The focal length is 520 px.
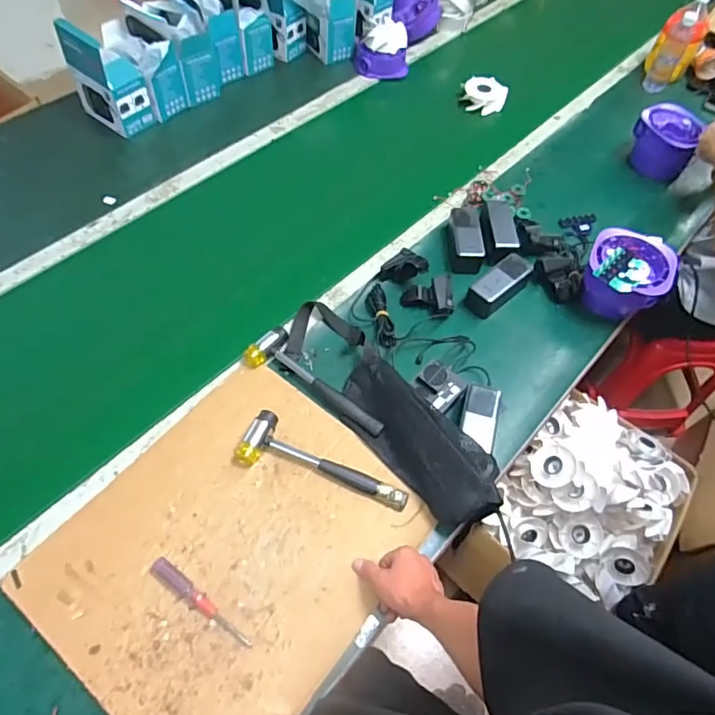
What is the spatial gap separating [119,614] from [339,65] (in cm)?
139.1

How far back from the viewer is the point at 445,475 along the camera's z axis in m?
0.71

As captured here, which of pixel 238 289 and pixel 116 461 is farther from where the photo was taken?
pixel 238 289

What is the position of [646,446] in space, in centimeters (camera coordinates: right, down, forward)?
(67.8, 20.9, 121.8)

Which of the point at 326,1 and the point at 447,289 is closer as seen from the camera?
the point at 447,289

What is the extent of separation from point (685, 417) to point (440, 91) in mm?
1252

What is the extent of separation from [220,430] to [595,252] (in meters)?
0.72

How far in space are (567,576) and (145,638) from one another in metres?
0.81

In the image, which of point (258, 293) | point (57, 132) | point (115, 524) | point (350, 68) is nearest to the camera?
point (115, 524)

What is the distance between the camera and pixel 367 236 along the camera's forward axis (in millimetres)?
1163

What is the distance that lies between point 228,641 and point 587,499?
2.507 feet

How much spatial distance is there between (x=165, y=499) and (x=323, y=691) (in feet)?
1.07

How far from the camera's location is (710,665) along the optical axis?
737mm

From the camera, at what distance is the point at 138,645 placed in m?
0.64

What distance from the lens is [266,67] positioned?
1368 mm

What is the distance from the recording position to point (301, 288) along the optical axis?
1.06 metres

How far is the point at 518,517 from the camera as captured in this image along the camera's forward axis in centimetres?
114.1

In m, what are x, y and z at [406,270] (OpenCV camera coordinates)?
(0.092, -0.162, 0.967)

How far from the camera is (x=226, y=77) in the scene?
1.31 metres

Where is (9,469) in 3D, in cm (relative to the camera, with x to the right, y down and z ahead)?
(-72.4, 23.4, 107.9)

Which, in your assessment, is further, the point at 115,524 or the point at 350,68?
the point at 350,68

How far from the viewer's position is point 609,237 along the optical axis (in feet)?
3.09

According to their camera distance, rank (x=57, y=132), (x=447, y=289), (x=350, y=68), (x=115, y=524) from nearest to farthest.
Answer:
(x=115, y=524)
(x=447, y=289)
(x=57, y=132)
(x=350, y=68)
